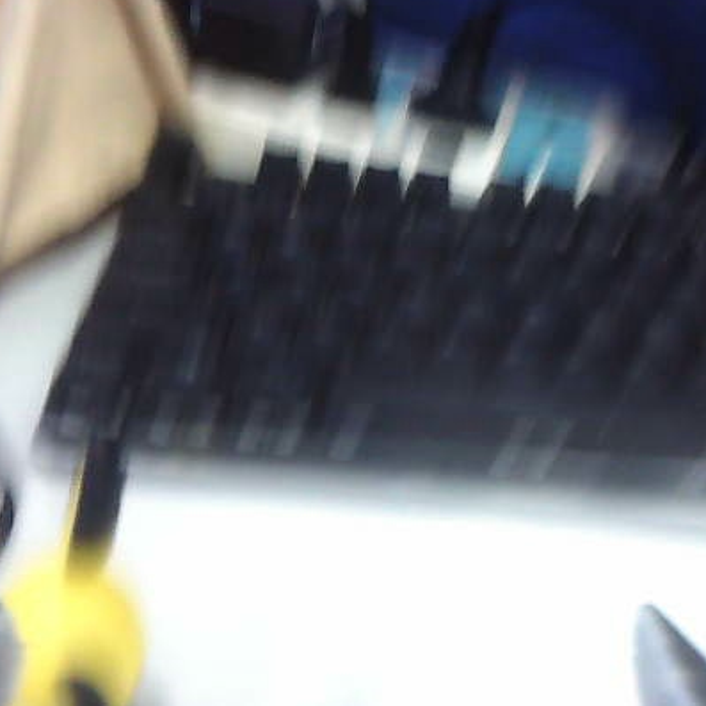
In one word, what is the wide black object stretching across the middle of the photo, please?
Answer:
Keyboard
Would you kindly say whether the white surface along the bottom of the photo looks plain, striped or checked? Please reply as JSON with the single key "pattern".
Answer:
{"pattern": "plain"}
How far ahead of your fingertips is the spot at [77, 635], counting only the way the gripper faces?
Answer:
1.1 inches.
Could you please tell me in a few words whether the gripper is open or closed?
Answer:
It is open
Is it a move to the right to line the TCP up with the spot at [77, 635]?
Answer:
No.
